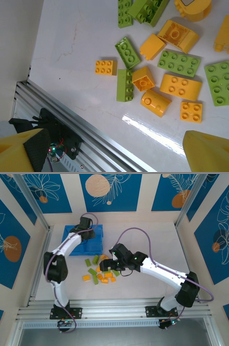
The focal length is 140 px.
**Question:** how much do we shift the wrist sideways to center the fingers on the metal rail at (x=89, y=133)
Answer in cm. Tell me briefly.
**Answer:** About 6.6 centimeters to the left, I think.

**Question:** How far does the hand have to reach forward to get level with the metal rail at (x=89, y=133), in cm? Tell me briefly.
**Answer:** 20.4 centimeters from the fingertips.

